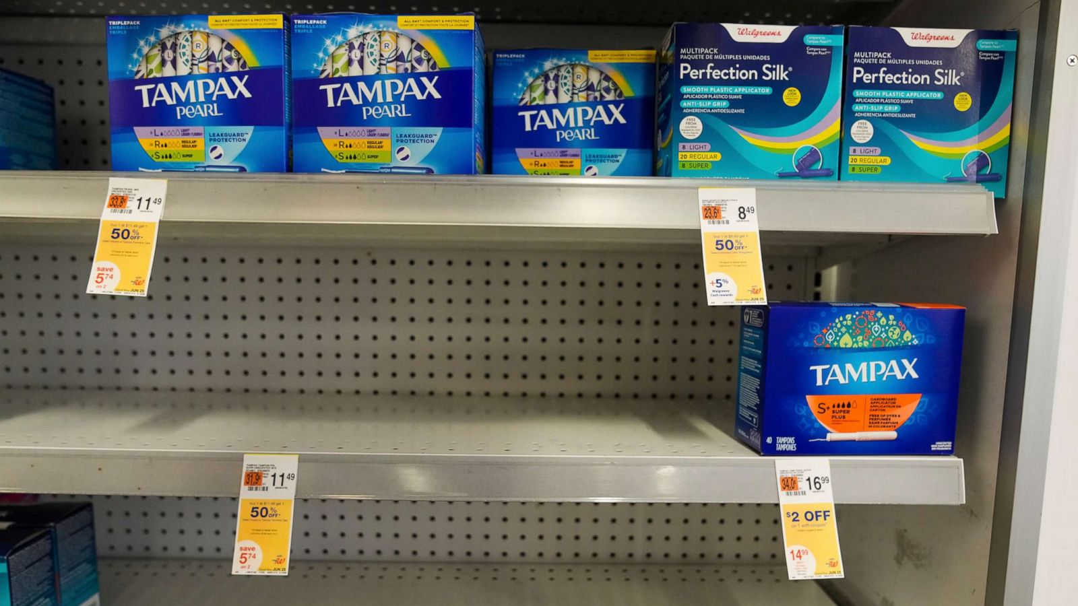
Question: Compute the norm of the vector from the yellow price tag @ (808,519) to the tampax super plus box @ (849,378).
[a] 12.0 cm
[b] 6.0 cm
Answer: [a] 12.0 cm

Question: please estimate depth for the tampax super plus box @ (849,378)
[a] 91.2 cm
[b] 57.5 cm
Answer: [b] 57.5 cm

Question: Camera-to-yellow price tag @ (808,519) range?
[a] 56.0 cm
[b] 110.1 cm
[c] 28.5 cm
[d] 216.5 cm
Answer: [a] 56.0 cm

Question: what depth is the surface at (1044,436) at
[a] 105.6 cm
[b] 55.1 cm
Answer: [b] 55.1 cm

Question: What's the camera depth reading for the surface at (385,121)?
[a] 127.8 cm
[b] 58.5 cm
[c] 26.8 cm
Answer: [b] 58.5 cm

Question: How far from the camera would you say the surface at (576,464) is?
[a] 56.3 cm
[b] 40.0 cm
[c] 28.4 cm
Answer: [a] 56.3 cm

